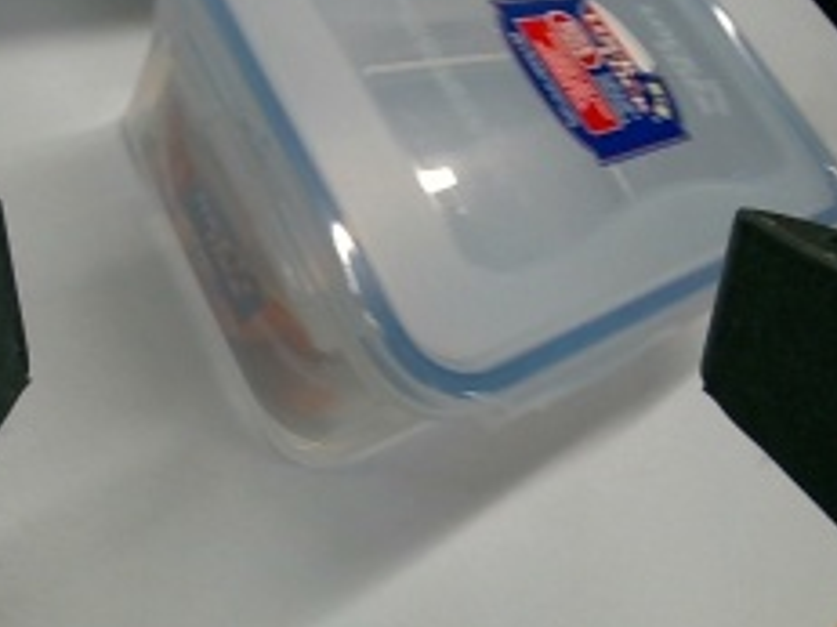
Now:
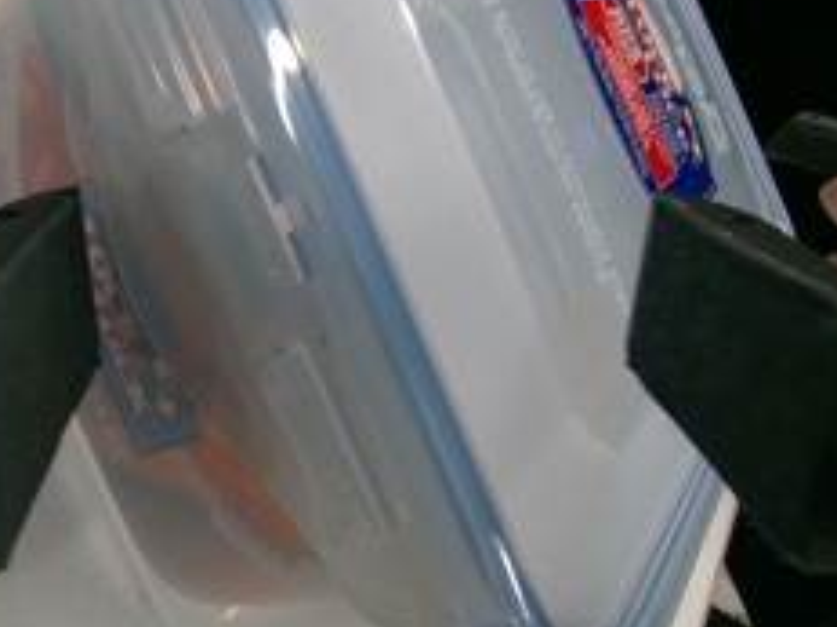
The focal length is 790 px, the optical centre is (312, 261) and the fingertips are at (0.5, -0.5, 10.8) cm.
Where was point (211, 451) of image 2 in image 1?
[270, 306]
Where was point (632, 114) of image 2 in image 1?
[566, 88]
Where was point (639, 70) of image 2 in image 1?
[588, 60]
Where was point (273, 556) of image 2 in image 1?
[308, 365]
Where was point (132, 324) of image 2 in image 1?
[224, 245]
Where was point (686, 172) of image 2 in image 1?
[639, 125]
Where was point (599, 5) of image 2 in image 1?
[544, 22]
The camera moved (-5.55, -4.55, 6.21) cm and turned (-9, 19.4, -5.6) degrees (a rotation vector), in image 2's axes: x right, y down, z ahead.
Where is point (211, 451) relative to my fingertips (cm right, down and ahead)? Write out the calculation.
Same point in image 1: (270, 306)
Lens distortion: small
With the camera's turn undone = (270, 306) rotated by (9, -19.4, 5.6) degrees = (-14, 160)
Disparity in y = 160 - 451 = -291 px
Pixels from centre = 160 - 261 = -101 px
Depth = (focal length * move down - pixels from centre * move ahead) / disparity = (790 * (-4.55) - (-101) * 6.21) / (-291) = (-3594.5 - (-627.21)) / (-291) = -2967.29 / (-291) = 10.2 cm
Right of the camera = (x - centre x) * depth / focal length = (211 - 312) * 10.2 / 790 = -1.3 cm
Down from the camera = (y - centre y) * depth / focal length = (451 - 261) * 10.2 / 790 = 2.5 cm
Offset = (right, down, depth) - fingertips = (-1.3, 2.5, 10.2) - (0.5, -0.5, 10.8) = (-1.8, 3.0, -0.6) cm
Would the fingertips close on that exact spot? no
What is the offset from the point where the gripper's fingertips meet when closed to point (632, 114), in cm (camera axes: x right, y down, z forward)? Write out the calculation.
Same point in image 1: (566, 88)
Lens distortion: small
With the camera's turn undone = (566, 88) rotated by (9, -19.4, 5.6) degrees = (317, -23)
Disparity in x = 317 - 632 = -315 px
Pixels from centre = 317 - 312 = 5 px
Depth = (focal length * move right - pixels from centre * move ahead) / disparity = (790 * (-5.55) - 5 * 6.21) / (-315) = (-4384.5 - 31.05) / (-315) = -4415.55 / (-315) = 14.0 cm
Right of the camera = (x - centre x) * depth / focal length = (632 - 312) * 14.0 / 790 = 5.7 cm
Down from the camera = (y - centre y) * depth / focal length = (114 - 261) * 14.0 / 790 = -2.6 cm
Offset = (right, down, depth) - fingertips = (5.7, -2.6, 14.0) - (0.5, -0.5, 10.8) = (5.2, -2.1, 3.2) cm
Would the fingertips close on that exact spot? no
